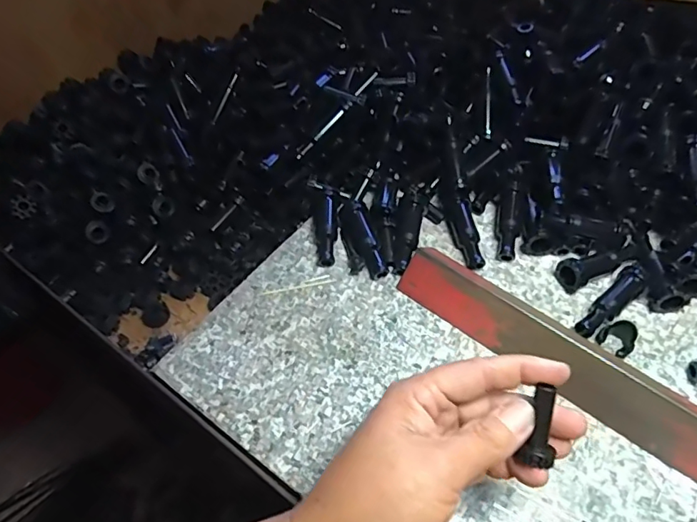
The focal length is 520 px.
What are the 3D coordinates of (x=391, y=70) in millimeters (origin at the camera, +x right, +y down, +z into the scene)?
(40, -176, 478)

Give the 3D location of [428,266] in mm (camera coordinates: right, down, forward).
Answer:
(59, 4, 385)

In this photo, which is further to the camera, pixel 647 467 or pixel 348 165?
pixel 348 165

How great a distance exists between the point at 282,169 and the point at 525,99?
0.222m

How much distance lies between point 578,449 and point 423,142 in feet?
0.857

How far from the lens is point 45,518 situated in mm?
1028

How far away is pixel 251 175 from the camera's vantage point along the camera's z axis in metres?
0.430

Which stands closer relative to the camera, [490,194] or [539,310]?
[539,310]

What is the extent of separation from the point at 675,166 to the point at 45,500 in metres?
1.231

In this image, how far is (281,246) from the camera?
0.422m

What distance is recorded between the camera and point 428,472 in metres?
0.214

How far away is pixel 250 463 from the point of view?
0.325m

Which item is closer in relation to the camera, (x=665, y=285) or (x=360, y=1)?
(x=665, y=285)

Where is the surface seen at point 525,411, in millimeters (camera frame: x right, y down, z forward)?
(83, 71, 243)

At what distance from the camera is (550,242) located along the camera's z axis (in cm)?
40.6

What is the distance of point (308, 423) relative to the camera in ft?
1.096

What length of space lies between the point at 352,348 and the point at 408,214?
120mm

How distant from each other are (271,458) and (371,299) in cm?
13.5

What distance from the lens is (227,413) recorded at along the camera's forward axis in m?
0.337

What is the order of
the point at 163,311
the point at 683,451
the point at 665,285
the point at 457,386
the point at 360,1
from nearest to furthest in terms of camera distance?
the point at 457,386
the point at 683,451
the point at 665,285
the point at 163,311
the point at 360,1

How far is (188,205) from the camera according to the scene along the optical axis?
0.448 metres

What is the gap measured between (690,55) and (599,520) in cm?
43.8

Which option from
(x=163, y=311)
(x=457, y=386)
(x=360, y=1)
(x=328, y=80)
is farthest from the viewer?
(x=360, y=1)
